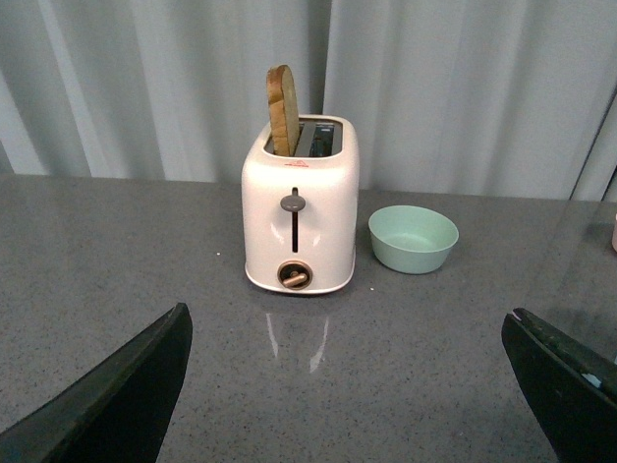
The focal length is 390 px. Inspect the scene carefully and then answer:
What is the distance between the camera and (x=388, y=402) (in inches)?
13.78

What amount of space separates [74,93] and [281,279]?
1.704 feet

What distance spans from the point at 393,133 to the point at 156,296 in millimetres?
470

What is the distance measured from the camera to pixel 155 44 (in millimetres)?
626

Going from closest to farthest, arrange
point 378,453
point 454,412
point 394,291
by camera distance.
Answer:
point 378,453 → point 454,412 → point 394,291

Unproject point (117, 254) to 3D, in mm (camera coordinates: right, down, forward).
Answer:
(-271, 32, 553)

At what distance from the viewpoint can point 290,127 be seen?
462 millimetres

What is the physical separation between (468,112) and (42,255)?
0.694 metres

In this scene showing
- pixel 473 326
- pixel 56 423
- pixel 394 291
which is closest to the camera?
pixel 56 423

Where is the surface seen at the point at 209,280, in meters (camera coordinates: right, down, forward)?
(-0.126, 0.063, 0.502)

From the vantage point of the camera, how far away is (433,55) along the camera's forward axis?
2.012ft

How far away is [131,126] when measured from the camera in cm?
73.4

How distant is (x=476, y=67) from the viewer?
2.034 ft

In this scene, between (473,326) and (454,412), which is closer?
(454,412)

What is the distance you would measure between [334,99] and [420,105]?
0.144 m

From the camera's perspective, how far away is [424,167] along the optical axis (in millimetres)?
718

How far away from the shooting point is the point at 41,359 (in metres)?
0.390

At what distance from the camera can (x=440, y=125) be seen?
2.201ft

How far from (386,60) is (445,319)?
0.418 metres

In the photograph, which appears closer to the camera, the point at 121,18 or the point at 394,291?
the point at 394,291

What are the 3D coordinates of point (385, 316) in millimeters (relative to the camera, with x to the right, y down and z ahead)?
(88, 97, 448)

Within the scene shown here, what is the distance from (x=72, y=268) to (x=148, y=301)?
14.3 cm
